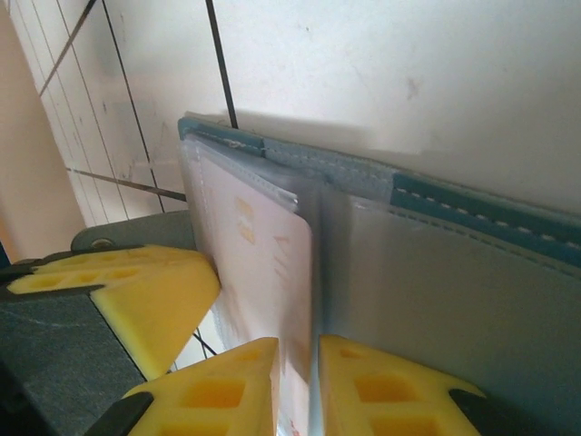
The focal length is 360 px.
Depth of the point at (x=112, y=24) from the viewer?
1) 84 millimetres
2) 171 millimetres
2)
Depth of the point at (x=390, y=297) from the viewer?
1) 245 millimetres
2) 427 millimetres
3) 141 millimetres
4) 81 millimetres
4)
Depth of the point at (x=126, y=153) from the viewer?
1) 225 millimetres
2) 150 millimetres
1)
Depth of the point at (x=117, y=191) from the viewer?
1) 161 millimetres
2) 500 millimetres
3) 91 millimetres
4) 284 millimetres
4)
